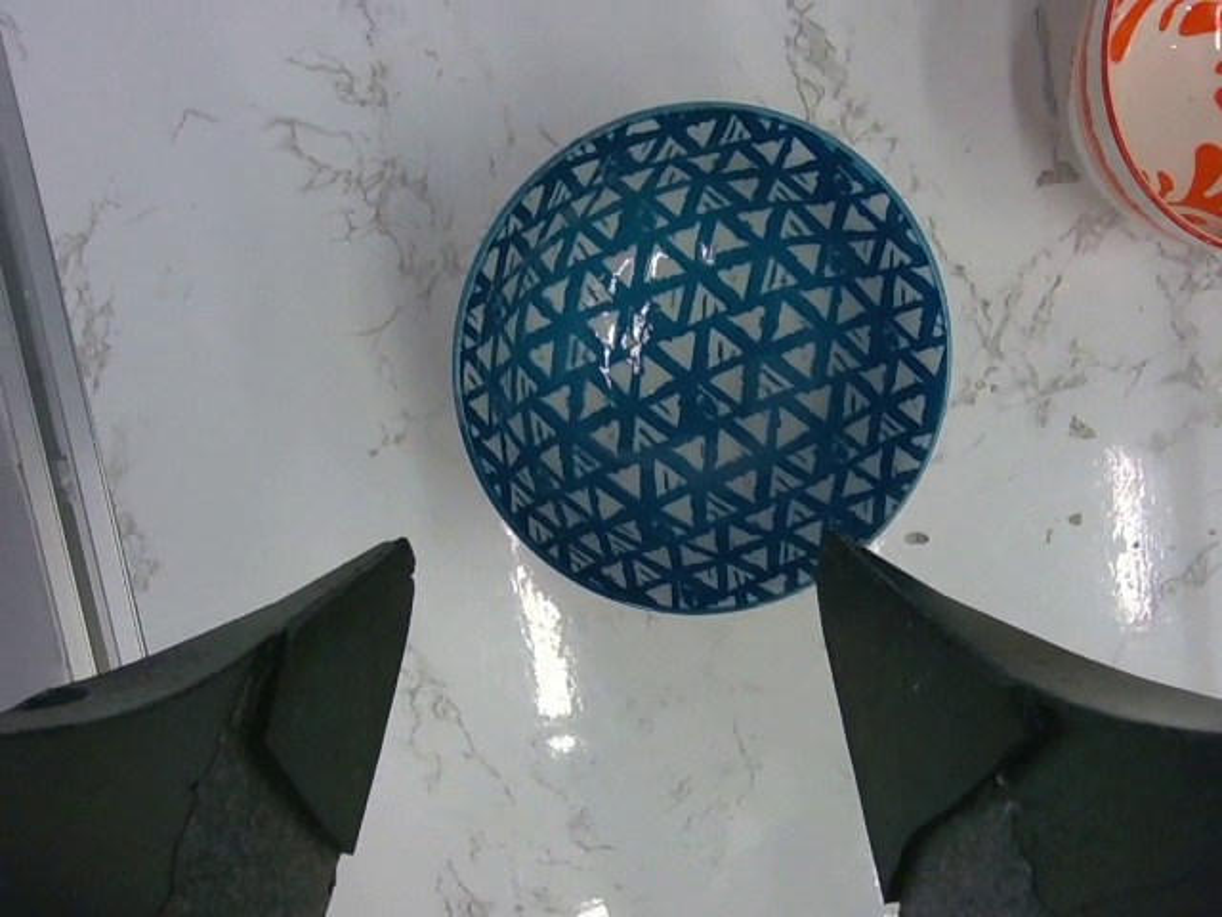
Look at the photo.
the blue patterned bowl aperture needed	11.6 centimetres
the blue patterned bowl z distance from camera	22.0 centimetres
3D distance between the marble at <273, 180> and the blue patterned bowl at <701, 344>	15.3 centimetres
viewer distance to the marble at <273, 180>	24.6 centimetres
